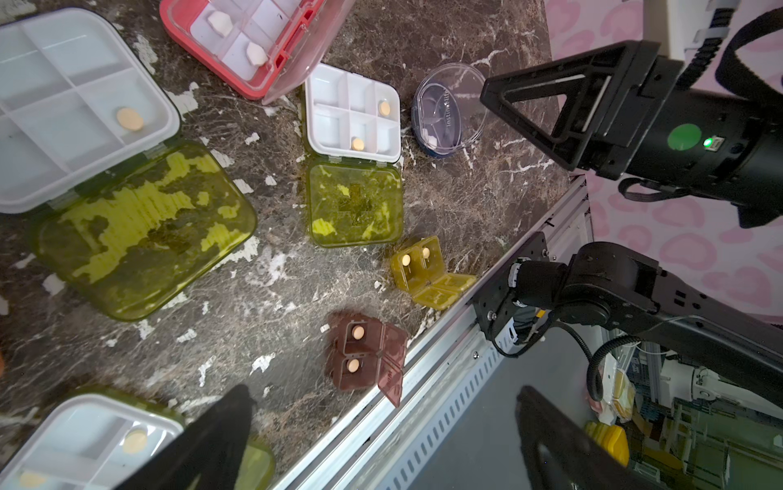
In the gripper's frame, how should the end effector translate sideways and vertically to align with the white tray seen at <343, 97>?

Left 3.2 centimetres, up 8.7 centimetres.

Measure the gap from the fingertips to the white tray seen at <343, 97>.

21.4 centimetres.

